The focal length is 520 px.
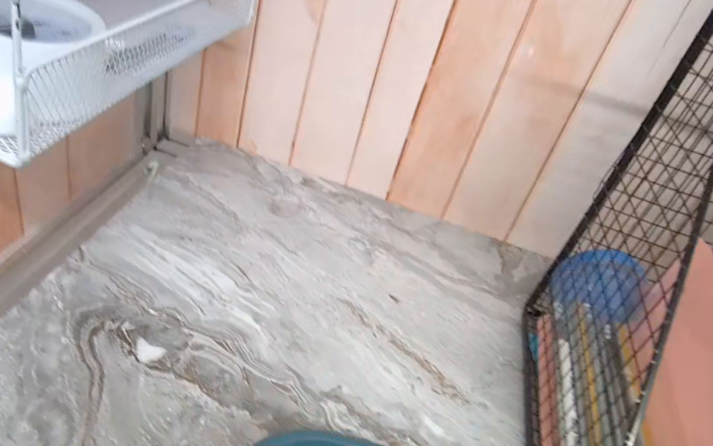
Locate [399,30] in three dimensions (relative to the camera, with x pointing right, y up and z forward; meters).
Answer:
(0.034, 0.168, 0.532)

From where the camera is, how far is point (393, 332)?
415 millimetres

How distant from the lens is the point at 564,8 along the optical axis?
1.673ft

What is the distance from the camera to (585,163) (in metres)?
0.562

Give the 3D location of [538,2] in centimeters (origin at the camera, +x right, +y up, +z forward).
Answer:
(15.0, 17.5, 51.0)

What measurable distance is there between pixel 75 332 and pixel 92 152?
0.218 metres

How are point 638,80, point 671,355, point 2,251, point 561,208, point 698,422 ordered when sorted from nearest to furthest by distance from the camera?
point 698,422, point 671,355, point 2,251, point 638,80, point 561,208

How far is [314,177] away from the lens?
0.577 m

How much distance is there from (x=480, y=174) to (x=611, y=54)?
143 mm

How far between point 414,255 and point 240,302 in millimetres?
185

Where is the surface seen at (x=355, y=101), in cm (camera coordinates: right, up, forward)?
(-0.7, 11.5, 56.6)

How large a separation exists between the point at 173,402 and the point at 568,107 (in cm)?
43.6

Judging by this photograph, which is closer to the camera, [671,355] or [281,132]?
[671,355]

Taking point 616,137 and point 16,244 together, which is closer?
point 16,244

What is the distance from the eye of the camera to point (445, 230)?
0.558 metres

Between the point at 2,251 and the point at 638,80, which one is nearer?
the point at 2,251

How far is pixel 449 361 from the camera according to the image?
1.335 ft

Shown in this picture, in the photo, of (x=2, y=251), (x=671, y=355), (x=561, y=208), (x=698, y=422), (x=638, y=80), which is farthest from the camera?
(x=561, y=208)

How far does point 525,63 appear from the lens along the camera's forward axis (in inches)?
20.91

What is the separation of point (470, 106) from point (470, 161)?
0.175 ft

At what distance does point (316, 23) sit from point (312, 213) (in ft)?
0.579

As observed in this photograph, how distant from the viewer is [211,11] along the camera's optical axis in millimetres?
421

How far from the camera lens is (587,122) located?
0.546 m
